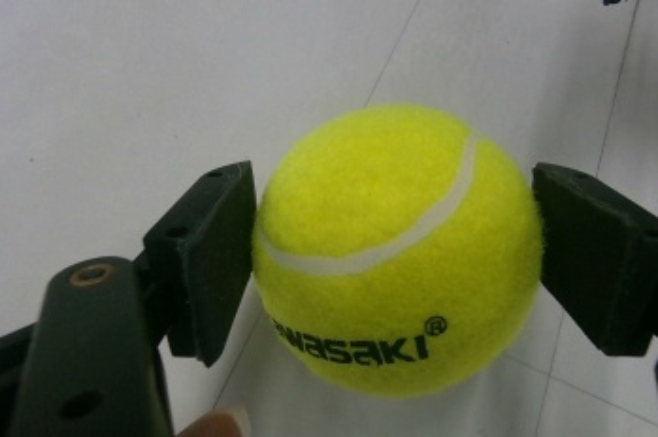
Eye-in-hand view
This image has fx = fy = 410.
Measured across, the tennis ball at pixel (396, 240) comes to 5.5 cm.
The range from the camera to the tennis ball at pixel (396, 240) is 6.5 cm.
